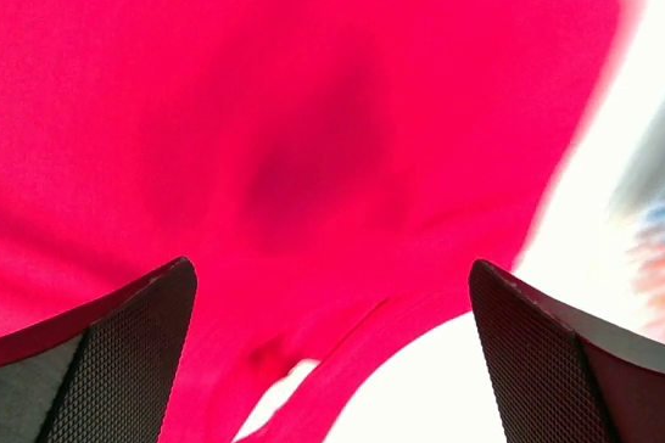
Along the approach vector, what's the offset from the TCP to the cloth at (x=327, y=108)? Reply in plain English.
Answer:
The approach-axis offset between the TCP and the cloth is 6.2 centimetres.
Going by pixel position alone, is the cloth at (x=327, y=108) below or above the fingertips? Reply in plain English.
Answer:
In the picture, the cloth at (x=327, y=108) is above the fingertips.
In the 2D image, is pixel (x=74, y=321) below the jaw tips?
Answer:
Yes.
